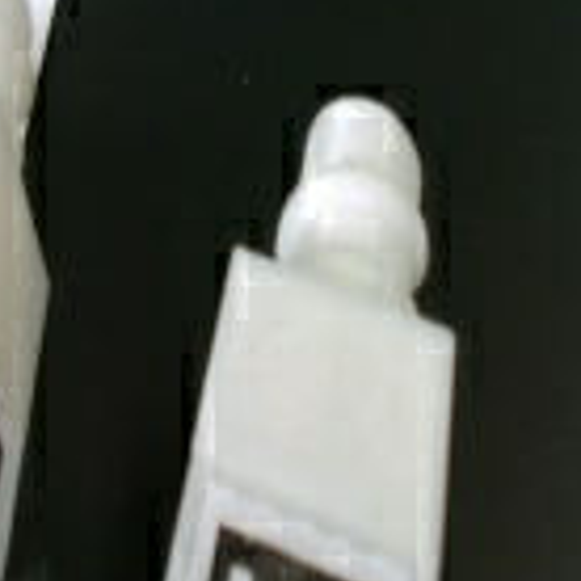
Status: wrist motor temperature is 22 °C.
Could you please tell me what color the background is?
Black or very dark
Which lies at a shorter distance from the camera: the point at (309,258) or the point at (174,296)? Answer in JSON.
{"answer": "point at (309,258)"}
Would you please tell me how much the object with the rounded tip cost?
I can't tell its price from the photo.
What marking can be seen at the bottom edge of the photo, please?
A dark patch with a white mark
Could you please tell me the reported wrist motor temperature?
22 °C
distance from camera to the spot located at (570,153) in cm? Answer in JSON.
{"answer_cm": 14.1}
